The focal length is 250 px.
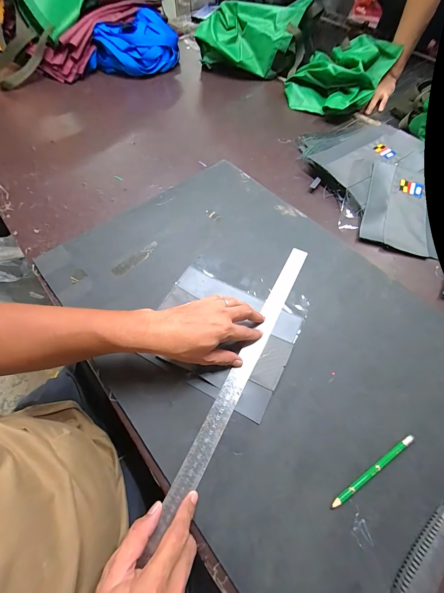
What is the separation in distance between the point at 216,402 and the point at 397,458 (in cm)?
23.9

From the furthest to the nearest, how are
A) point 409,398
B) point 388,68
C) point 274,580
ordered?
point 388,68, point 409,398, point 274,580

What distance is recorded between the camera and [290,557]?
0.27 metres

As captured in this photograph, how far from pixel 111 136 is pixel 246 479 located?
3.107 ft

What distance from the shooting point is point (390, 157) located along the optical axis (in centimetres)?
58.4

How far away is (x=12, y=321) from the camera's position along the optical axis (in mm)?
283

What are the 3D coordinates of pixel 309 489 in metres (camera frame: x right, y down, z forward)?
(0.106, 0.234, 0.305)

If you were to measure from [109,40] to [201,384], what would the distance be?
109.8 centimetres

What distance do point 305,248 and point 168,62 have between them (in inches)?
33.89

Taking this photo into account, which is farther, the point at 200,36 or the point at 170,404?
the point at 200,36

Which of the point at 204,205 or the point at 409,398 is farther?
the point at 204,205

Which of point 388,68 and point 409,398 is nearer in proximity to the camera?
point 409,398

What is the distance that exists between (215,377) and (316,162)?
21.17 inches

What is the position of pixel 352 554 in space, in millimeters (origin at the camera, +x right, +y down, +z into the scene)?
(142, 282, 275)

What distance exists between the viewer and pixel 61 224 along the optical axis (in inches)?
20.50

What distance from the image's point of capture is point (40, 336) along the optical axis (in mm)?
286

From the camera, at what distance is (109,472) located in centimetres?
33.9

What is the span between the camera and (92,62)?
2.718 feet

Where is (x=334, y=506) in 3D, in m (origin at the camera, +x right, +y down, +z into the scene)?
(0.132, 0.245, 0.294)

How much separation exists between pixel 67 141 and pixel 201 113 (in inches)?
15.70

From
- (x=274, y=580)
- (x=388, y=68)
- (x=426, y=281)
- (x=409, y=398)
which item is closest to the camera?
(x=274, y=580)

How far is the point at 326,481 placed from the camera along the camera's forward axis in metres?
0.31

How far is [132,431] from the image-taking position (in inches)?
13.32
